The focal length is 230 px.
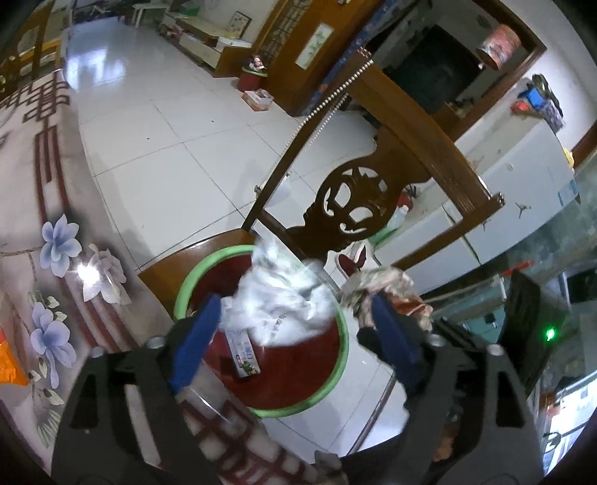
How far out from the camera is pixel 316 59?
5.141 feet

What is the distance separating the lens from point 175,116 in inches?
51.36

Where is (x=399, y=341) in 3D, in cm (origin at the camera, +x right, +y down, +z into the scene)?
(4.3, 4.5, 8.2)

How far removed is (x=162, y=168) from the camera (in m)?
1.07

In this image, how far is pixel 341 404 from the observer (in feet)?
2.89

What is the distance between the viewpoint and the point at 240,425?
14.4cm

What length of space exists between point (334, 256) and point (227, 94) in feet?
5.54

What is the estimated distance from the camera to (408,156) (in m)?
0.39

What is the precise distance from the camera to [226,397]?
0.534ft

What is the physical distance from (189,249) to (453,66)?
13.226ft

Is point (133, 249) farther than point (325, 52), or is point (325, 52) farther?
point (325, 52)

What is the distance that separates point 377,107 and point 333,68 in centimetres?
186.3

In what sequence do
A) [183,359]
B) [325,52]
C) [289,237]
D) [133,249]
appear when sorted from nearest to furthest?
[183,359] < [289,237] < [133,249] < [325,52]

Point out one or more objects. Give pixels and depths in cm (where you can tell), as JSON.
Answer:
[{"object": "small carton", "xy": [244, 354], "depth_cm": 42.3}, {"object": "table", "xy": [56, 261]}, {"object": "white crumpled paper ball", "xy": [283, 298]}]

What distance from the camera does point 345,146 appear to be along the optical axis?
2233mm

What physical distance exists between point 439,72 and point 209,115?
131.92 inches

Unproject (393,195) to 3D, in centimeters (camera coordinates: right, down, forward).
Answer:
(19.9, -7.9, 43.9)

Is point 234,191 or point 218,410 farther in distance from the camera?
point 234,191
